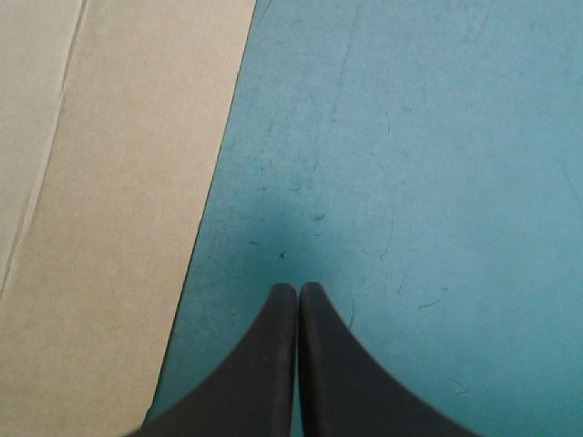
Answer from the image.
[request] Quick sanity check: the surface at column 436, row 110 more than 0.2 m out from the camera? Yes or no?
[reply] yes
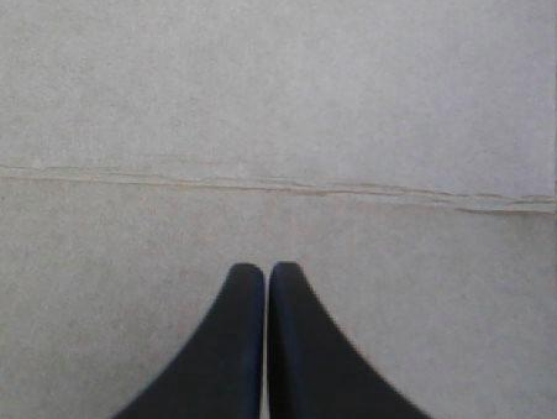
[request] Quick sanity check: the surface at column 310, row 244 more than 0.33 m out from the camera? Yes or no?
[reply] no
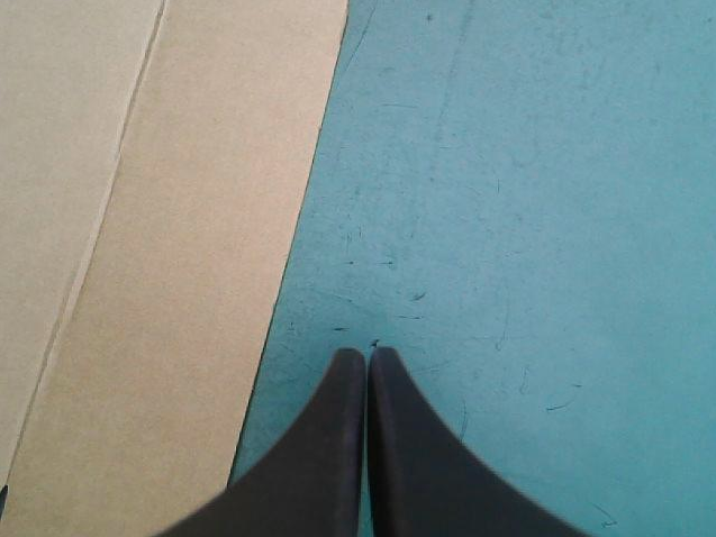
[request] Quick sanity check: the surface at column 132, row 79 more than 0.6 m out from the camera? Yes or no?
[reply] no
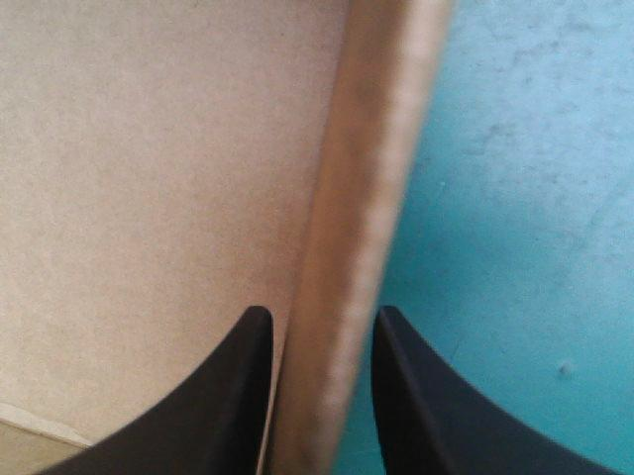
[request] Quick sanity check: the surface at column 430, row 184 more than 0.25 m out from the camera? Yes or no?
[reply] no
